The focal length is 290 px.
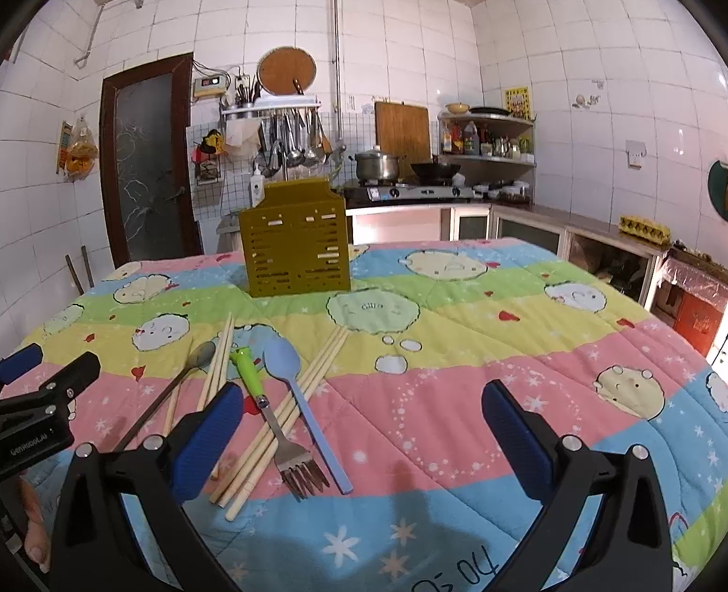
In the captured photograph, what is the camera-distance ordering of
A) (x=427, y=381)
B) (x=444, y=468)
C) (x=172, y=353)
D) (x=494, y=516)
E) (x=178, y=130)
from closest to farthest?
(x=494, y=516), (x=444, y=468), (x=427, y=381), (x=172, y=353), (x=178, y=130)

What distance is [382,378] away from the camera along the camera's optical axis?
0.237 m

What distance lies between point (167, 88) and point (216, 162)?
653mm

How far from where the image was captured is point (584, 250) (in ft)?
3.785

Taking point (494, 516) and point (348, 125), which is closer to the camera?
point (494, 516)

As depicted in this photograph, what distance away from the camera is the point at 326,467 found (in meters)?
0.157

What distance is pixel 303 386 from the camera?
0.228m

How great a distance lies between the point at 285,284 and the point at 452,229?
4.398ft

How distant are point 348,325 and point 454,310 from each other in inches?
5.07

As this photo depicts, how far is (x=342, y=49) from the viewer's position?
1383 mm

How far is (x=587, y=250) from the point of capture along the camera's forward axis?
116.0 cm

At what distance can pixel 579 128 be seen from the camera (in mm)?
1263

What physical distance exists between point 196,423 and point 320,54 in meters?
2.063

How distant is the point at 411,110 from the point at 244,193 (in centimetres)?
128.6

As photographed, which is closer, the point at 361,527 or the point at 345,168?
the point at 361,527

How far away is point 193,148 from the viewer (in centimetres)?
131.0

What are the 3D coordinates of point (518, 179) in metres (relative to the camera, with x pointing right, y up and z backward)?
(1.195, 0.899, -1.865)

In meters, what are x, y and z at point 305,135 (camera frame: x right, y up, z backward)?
(-0.348, 0.961, -1.513)

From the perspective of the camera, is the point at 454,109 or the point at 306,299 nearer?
the point at 306,299

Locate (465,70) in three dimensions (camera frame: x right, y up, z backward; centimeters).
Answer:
(86.5, 190.2, -176.6)

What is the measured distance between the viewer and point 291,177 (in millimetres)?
1571

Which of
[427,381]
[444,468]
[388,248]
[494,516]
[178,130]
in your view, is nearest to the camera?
[494,516]

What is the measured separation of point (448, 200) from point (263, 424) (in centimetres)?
157.1
